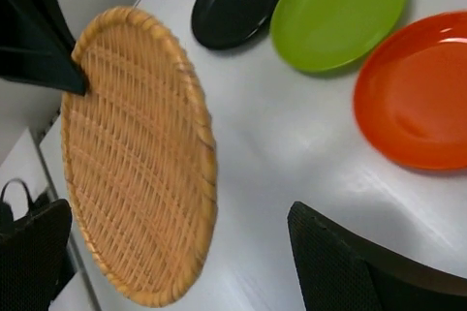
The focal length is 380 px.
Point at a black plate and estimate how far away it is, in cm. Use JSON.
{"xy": [237, 0], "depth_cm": 53.4}
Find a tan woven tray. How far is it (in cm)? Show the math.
Pixel: (139, 143)
Opposite edges: (126, 8), (153, 306)
Size in the image = √((153 − 126)² + (306 − 8)²) = 299 px
Actual size ≈ 16.7 cm
Depth = focal length × actual size ÷ size in the image = 380 × 16.7 ÷ 299 = 21.2 cm
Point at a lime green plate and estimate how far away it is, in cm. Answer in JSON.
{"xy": [343, 5], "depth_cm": 42.8}
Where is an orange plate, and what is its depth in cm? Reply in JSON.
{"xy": [424, 88], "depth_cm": 35.0}
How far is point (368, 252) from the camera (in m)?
0.091
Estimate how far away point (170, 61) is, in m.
0.185
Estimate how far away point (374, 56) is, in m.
0.379
